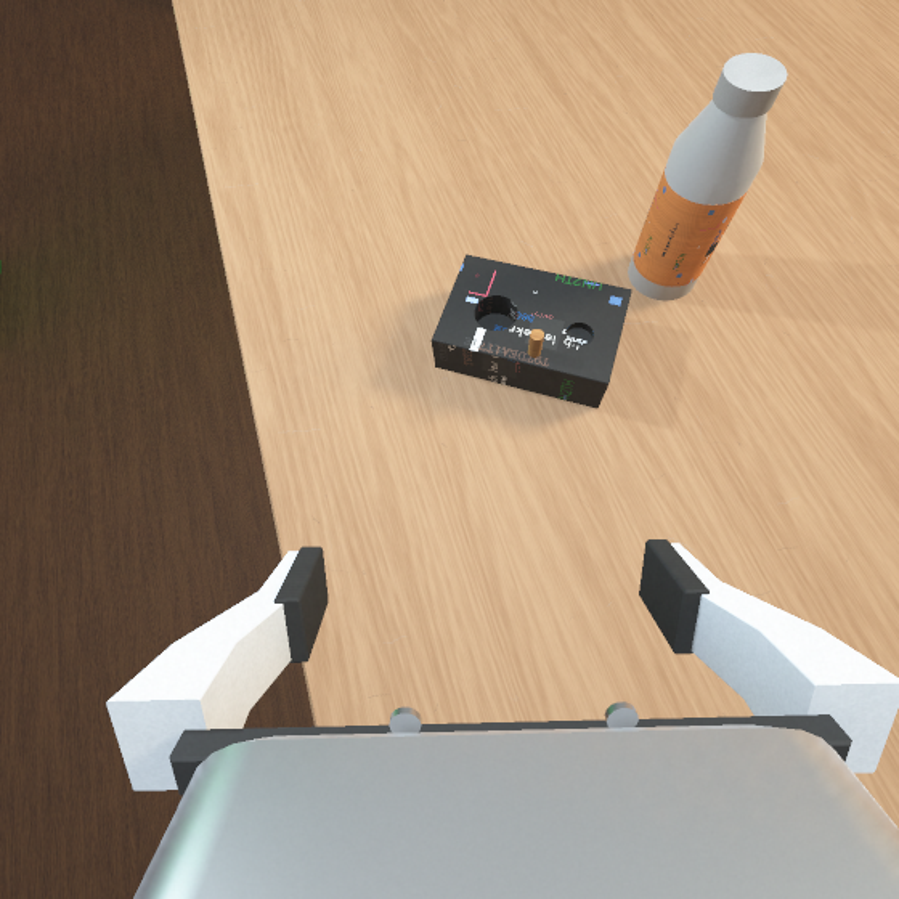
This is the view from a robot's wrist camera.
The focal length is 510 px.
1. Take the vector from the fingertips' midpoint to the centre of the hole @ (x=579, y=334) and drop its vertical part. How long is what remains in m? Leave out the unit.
0.184
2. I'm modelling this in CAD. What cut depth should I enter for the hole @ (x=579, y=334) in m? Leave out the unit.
0.006
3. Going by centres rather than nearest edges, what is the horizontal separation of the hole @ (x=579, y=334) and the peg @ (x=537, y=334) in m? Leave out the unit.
0.032
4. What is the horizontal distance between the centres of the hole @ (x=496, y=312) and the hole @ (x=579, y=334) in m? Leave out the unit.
0.056
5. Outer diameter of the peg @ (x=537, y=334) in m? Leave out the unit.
0.008
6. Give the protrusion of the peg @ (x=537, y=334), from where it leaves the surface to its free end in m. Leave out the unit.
0.019
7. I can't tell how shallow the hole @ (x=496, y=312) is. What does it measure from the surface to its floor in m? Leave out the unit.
0.019
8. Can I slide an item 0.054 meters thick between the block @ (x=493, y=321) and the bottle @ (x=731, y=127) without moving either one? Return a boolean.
False
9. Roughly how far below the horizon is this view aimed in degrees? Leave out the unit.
67
